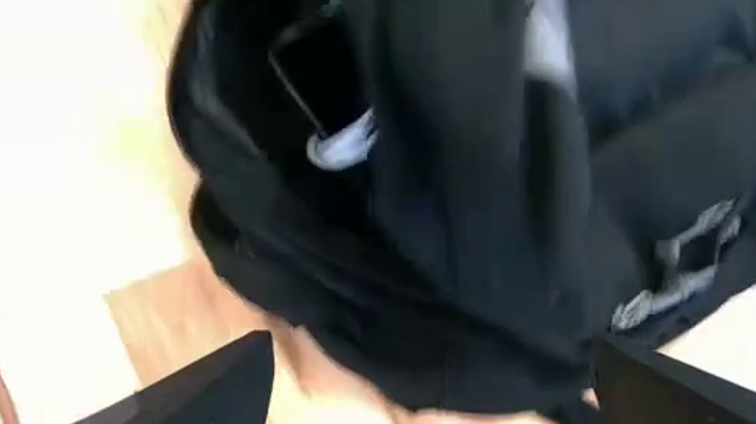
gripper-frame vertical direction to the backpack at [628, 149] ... Up.
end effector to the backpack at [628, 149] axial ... 16.4 cm.
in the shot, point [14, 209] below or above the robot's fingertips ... Above.
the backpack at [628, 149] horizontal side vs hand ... Right.
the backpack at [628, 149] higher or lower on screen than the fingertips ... Higher.
